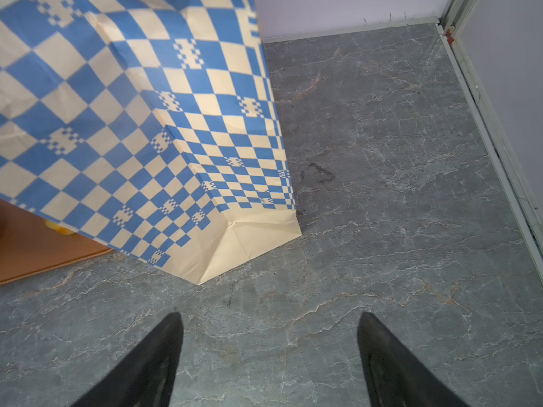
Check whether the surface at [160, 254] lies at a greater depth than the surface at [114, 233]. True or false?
true
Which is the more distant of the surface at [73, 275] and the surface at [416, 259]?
the surface at [73, 275]
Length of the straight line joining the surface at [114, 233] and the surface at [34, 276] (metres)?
0.327 m
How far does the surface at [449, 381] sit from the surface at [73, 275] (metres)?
0.482 m
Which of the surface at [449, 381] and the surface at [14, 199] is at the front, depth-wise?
the surface at [14, 199]
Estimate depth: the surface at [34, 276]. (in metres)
0.340 m
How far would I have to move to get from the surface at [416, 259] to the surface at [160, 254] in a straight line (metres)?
0.284 m
